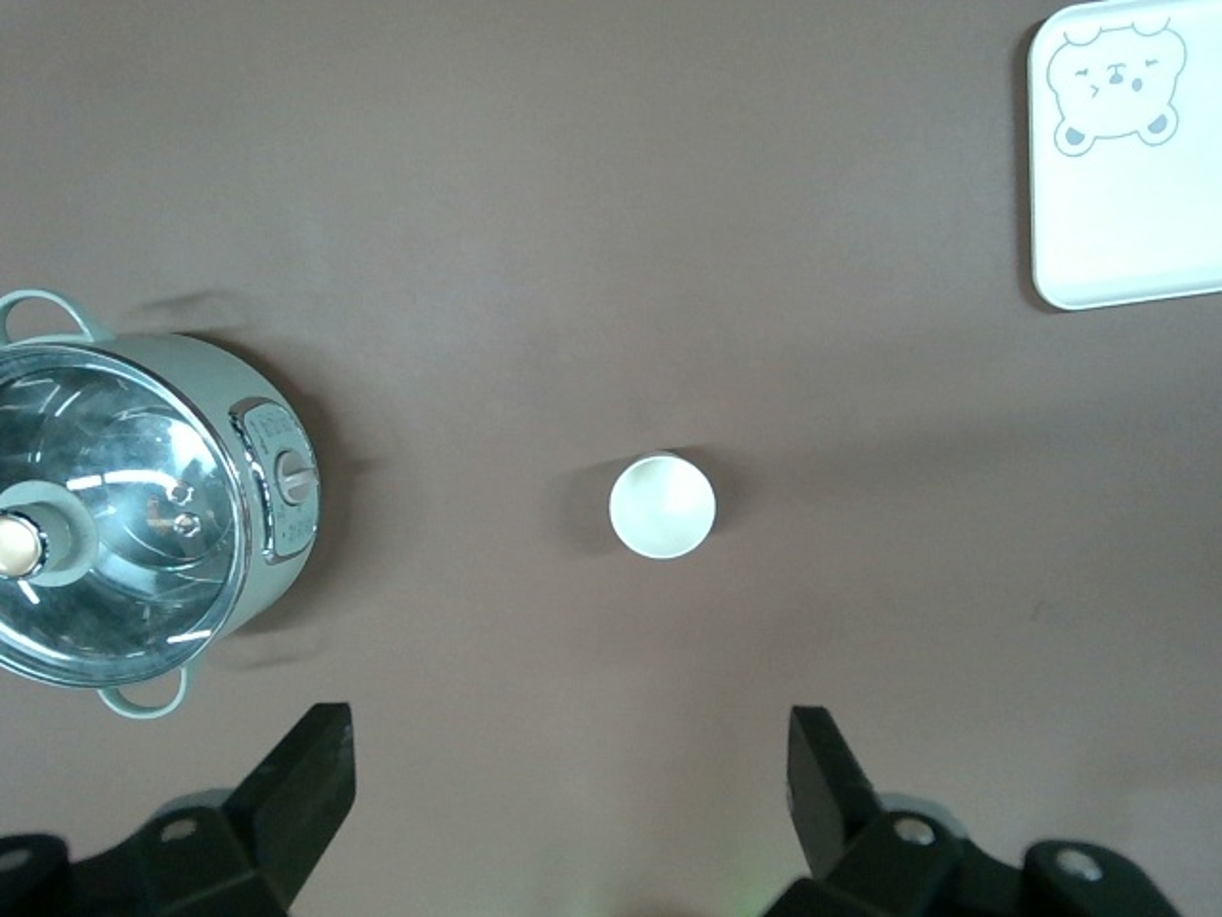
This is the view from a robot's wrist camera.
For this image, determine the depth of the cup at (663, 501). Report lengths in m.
0.546 m
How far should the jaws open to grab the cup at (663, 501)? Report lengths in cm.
7.5 cm
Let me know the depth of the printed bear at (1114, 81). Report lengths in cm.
55.8 cm
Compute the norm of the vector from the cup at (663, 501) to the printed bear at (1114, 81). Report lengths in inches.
18.4 in
